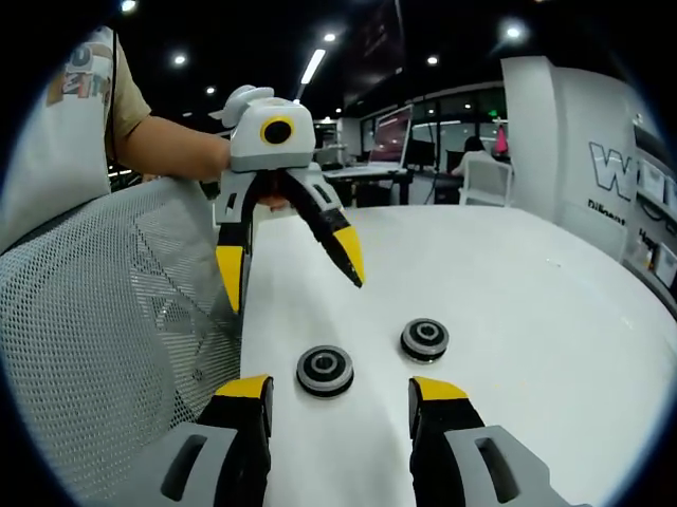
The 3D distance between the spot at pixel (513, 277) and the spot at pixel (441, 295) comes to 0.161 m.
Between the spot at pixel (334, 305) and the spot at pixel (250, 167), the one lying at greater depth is the spot at pixel (334, 305).
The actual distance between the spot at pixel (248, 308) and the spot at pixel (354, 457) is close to 0.194 m.
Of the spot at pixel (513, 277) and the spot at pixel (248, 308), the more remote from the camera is the spot at pixel (513, 277).
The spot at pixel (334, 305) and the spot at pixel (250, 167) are 0.169 m apart.
